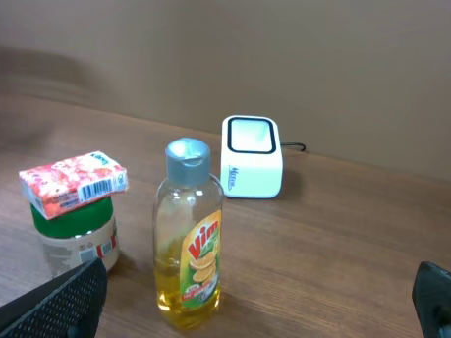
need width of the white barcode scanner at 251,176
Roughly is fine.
Approximately 9 cm.

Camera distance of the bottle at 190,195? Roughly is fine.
Approximately 23 cm.

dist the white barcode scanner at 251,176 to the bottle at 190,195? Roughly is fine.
Approximately 23 cm.

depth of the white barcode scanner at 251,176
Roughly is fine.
Approximately 46 cm.

